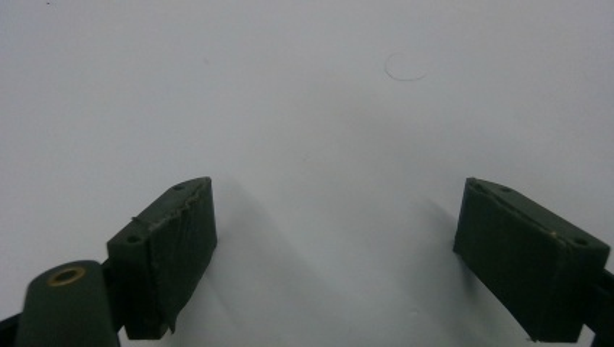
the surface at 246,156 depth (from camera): 6.1 inches
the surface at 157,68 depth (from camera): 7.0 inches
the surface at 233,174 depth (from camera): 5.9 inches
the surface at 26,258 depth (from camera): 5.3 inches
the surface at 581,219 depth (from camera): 5.5 inches
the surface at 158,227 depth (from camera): 2.8 inches
